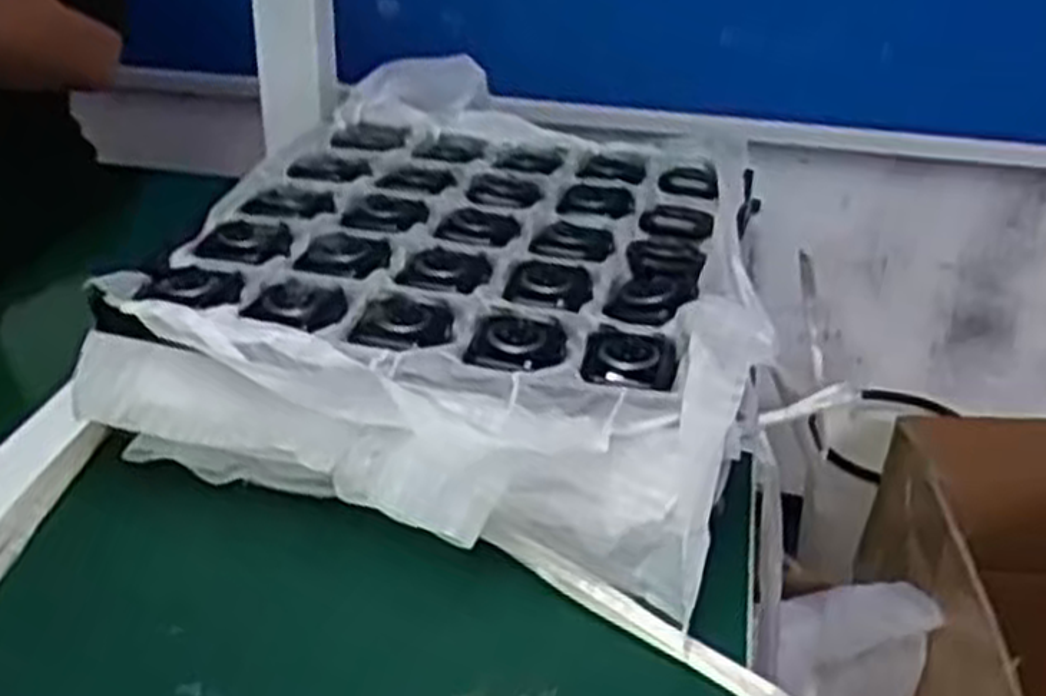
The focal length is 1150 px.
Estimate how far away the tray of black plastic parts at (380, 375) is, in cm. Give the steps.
Edges: (91, 283), (725, 475)
Real size ≈ 32.0 cm
Size in pixels = √((725 − 91)² + (475 − 283)²) = 662 px
Depth = focal length × real size ÷ size in pixels = 1150 × 32.0 ÷ 662 = 55.6 cm
